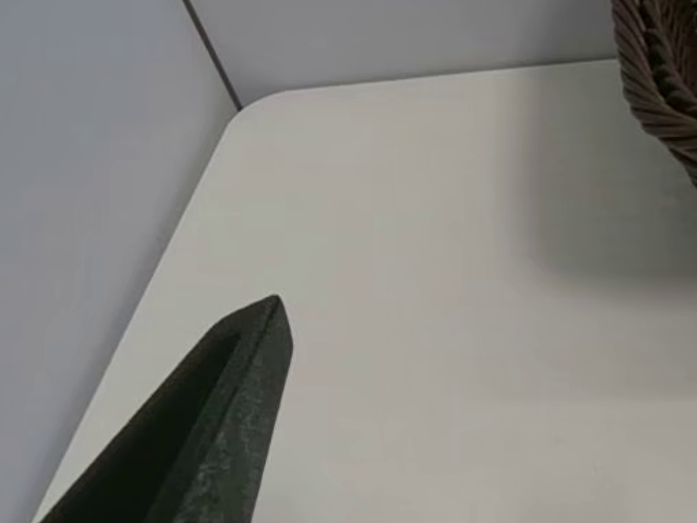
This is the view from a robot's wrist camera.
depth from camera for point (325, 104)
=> roughly 484 millimetres
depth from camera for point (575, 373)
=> roughly 308 millimetres
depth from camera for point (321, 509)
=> roughly 304 millimetres
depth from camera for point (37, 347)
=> roughly 364 millimetres
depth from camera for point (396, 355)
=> roughly 343 millimetres
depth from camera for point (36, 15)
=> roughly 383 millimetres
